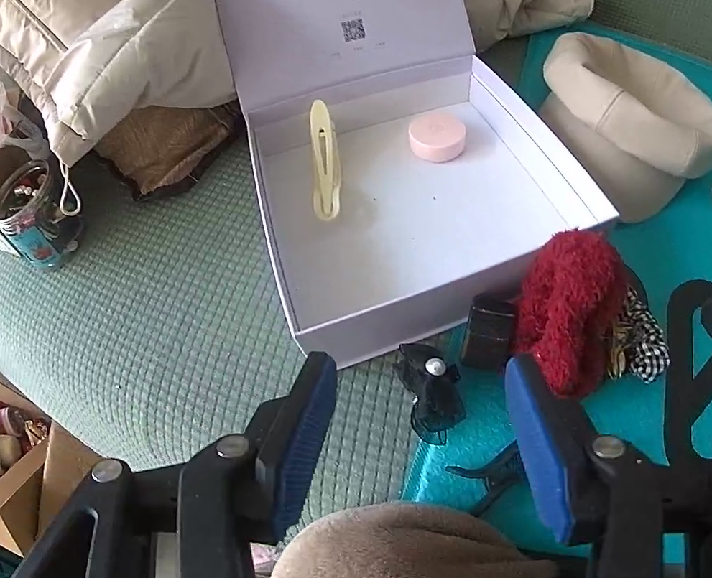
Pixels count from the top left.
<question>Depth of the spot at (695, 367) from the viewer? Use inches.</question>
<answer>In camera coordinates, the spot at (695, 367) has a depth of 10 in.</answer>
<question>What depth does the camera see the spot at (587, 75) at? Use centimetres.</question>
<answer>The camera sees the spot at (587, 75) at a depth of 29 cm.</answer>
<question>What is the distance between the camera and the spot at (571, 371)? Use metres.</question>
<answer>Measured from the camera, the spot at (571, 371) is 0.21 m away.</answer>
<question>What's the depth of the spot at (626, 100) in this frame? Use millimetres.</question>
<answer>Relative to the camera, the spot at (626, 100) sits at a depth of 275 mm.</answer>
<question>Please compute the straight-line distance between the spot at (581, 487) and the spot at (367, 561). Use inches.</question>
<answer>The actual distance between the spot at (581, 487) and the spot at (367, 561) is close to 6 in.</answer>
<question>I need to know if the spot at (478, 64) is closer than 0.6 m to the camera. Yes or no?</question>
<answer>Yes.</answer>
